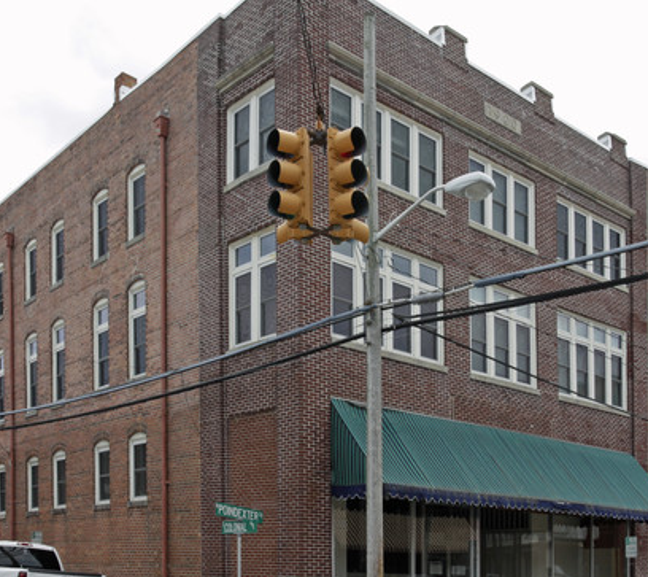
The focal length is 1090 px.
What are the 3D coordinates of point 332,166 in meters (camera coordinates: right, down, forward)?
(0.09, -1.31, 11.70)

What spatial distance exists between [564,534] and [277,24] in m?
13.7

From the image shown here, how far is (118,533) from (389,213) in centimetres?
976

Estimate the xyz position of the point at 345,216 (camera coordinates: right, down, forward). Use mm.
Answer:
(230, -768, 11715)

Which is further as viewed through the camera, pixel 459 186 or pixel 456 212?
pixel 456 212

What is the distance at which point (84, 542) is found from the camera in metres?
26.6

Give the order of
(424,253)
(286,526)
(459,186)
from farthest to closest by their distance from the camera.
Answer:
(424,253) → (286,526) → (459,186)

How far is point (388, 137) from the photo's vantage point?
22.1 metres

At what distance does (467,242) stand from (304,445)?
7139 mm

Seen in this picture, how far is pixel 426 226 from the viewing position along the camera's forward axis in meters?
22.9

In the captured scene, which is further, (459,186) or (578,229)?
(578,229)

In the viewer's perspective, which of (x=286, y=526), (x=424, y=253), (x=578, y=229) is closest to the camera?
(x=286, y=526)

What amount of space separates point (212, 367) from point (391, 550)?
502cm

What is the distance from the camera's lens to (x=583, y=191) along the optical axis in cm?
2876

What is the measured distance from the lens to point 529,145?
26.7m

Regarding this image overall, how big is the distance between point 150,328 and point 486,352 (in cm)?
754

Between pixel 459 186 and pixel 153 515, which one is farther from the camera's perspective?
pixel 153 515

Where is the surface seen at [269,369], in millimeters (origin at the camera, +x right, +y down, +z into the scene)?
(-1018, 1504, 20288)

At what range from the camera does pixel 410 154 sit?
2274cm

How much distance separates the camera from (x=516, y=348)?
25.6 meters

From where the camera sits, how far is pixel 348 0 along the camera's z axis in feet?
69.9

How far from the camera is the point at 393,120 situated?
73.6ft

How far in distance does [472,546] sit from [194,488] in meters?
5.87
